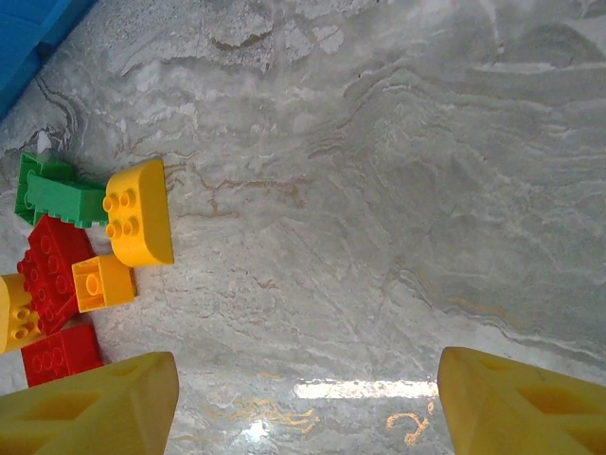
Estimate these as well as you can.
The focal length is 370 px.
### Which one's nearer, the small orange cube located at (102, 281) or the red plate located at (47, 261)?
Going with the small orange cube.

